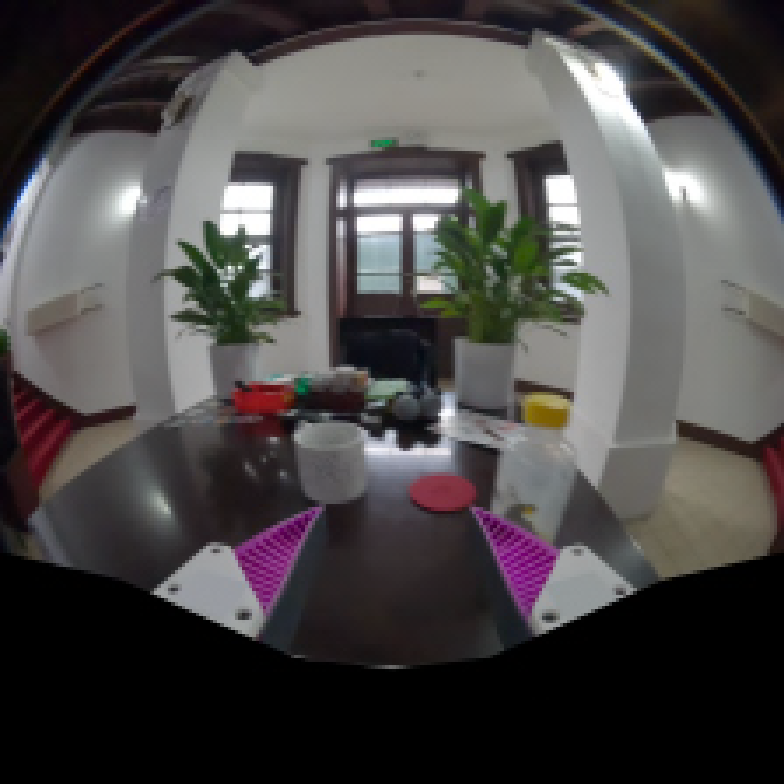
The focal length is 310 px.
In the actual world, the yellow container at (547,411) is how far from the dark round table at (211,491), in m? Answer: 0.423 metres
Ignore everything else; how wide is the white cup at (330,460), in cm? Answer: 8.2 centimetres
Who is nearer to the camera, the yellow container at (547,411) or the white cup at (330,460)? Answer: the yellow container
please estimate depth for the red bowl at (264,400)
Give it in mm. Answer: 662 millimetres
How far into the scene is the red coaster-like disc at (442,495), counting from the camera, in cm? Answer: 37.9 centimetres
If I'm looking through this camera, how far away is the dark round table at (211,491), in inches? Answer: 14.3 inches
